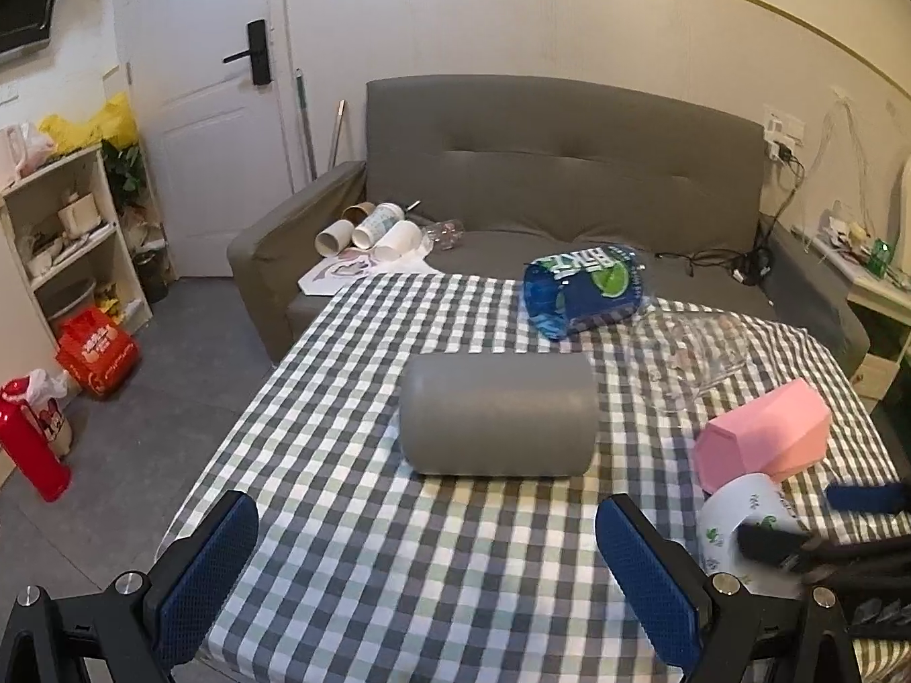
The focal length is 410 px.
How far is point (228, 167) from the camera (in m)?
1.305
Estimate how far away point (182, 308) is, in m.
1.492
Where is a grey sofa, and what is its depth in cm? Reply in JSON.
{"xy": [549, 168], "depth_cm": 94.2}
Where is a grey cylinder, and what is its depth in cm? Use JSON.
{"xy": [499, 416], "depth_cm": 19.8}
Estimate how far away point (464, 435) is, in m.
0.201
